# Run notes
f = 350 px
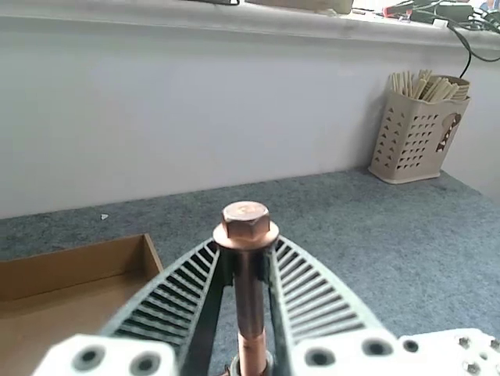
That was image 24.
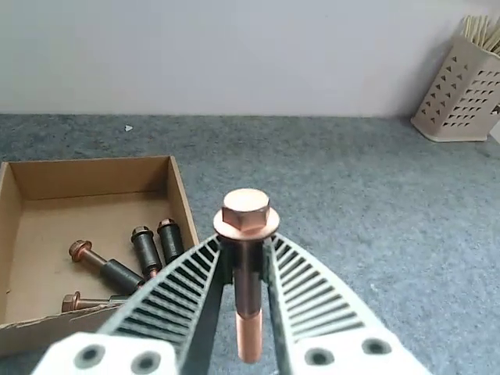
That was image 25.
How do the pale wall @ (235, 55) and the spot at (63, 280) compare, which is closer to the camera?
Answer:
spot at (63, 280)
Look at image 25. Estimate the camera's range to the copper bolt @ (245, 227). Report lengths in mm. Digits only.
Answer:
114
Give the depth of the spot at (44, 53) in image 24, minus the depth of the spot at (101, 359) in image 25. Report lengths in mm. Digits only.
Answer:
304
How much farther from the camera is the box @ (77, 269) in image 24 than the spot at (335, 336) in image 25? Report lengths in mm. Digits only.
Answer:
286
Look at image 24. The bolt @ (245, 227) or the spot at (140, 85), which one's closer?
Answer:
bolt @ (245, 227)
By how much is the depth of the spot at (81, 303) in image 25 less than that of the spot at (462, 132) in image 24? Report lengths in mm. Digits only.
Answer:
467
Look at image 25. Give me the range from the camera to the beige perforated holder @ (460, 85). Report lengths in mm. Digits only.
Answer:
539
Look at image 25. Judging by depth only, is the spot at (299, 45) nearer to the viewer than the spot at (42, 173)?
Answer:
no
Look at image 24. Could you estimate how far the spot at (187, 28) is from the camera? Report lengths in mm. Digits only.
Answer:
426
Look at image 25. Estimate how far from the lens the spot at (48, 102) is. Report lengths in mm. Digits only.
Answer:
433
